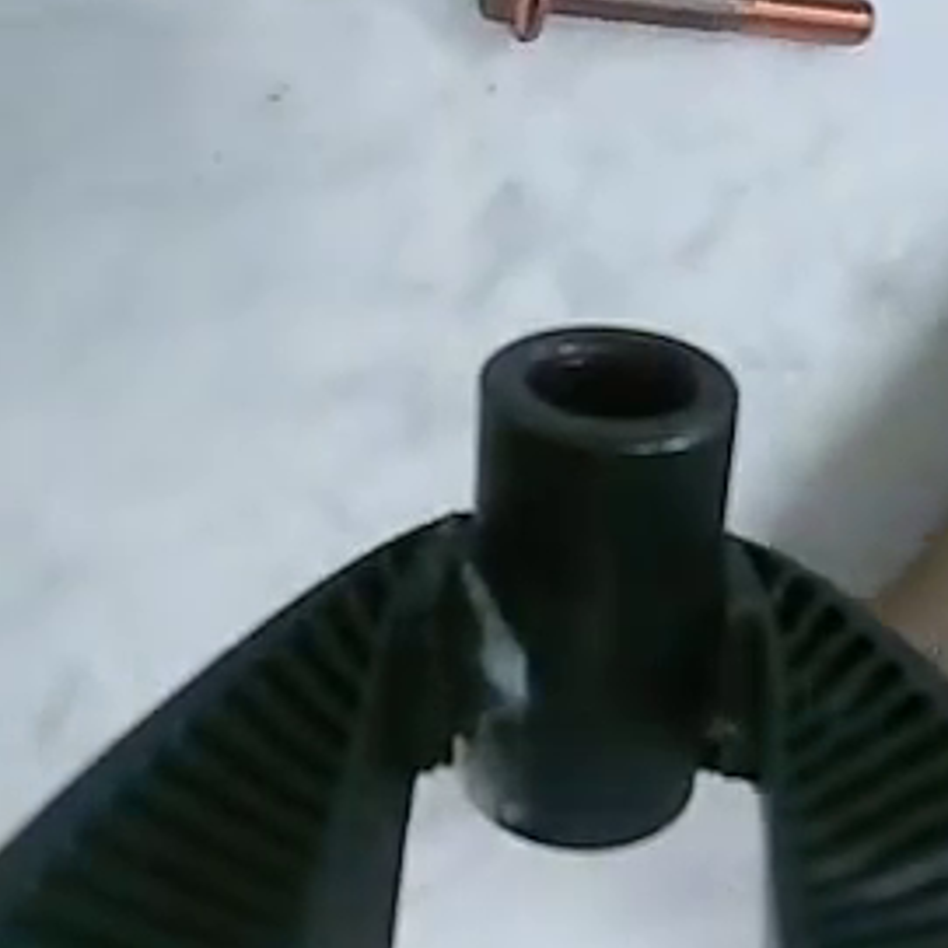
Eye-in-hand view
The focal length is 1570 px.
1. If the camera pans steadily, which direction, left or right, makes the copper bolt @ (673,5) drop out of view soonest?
left
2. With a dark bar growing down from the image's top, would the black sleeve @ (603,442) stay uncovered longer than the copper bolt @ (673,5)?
yes
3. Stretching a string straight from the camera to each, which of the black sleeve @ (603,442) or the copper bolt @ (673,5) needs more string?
the copper bolt
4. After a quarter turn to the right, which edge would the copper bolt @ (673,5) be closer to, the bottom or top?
bottom
